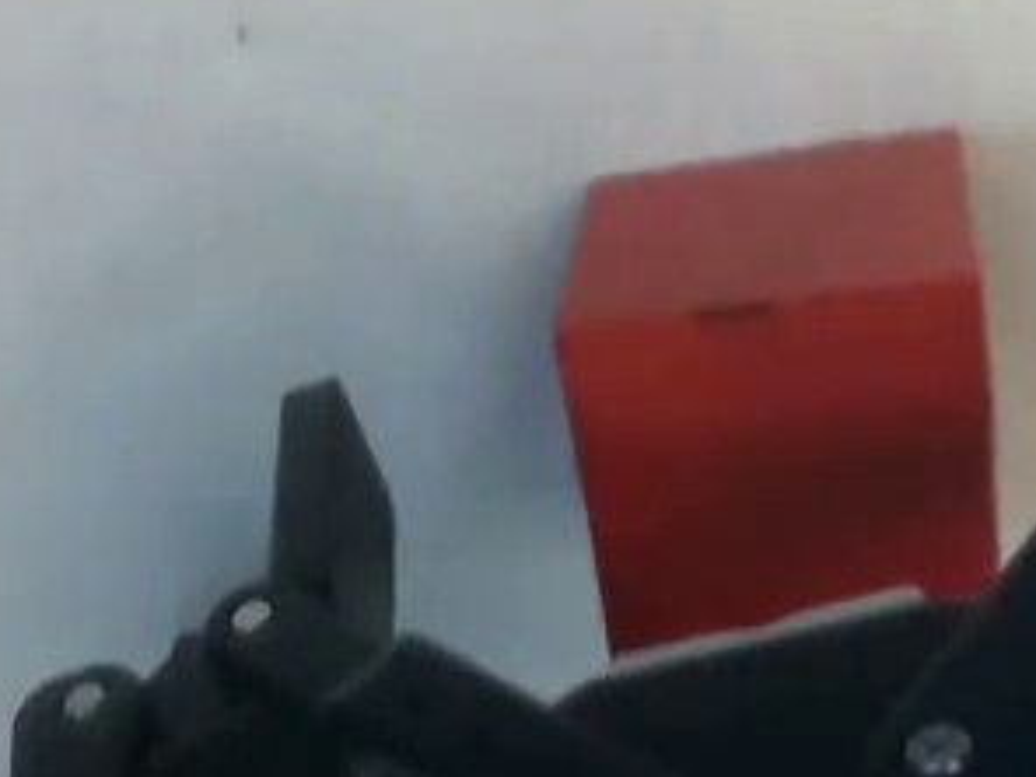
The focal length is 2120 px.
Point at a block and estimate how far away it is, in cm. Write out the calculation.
Position in the image: (782, 376)
Endpoints: (569, 422), (987, 355)
Span in pixels = √((987 − 569)² + (422 − 355)²) = 423 px
Actual span ≈ 4.8 cm
Depth = focal length × actual span / span in pixels = 2120 × 4.8 / 423 = 24.1 cm
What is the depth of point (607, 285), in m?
0.254
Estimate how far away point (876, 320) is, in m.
0.240
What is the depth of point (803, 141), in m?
0.282
